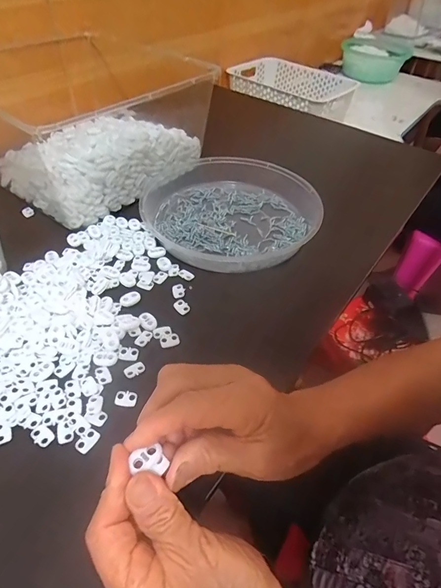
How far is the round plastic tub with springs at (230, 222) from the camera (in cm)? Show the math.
Edges: (139, 212), (323, 212)
Real size ~ 25.3 cm
Size in the image = 323 - 139 = 184 px
Focal length ~ 360 px
Distance = focal length * real size / size in the image = 360 * 25.3 / 184 = 49.5 cm
